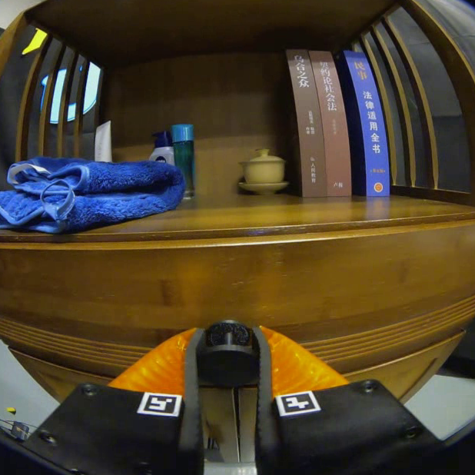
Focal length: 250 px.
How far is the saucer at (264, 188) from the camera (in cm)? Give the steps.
Physical span ≈ 7.0 cm
Opposite edges: (240, 187), (284, 187)
Apparent span = 284 − 240 = 44 px
Distance = focal length × physical span / apparent span = 250 × 7.0 / 44 = 39.8 cm
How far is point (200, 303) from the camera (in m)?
0.142
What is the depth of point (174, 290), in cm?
13.9
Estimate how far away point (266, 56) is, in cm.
41.9
